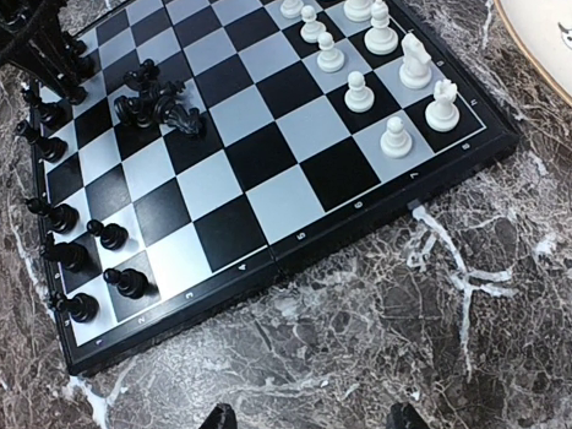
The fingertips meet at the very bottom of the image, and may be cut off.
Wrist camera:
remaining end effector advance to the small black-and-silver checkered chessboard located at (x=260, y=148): 15.6 cm
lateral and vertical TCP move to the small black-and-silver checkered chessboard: 2.9 cm left / 2.0 cm up
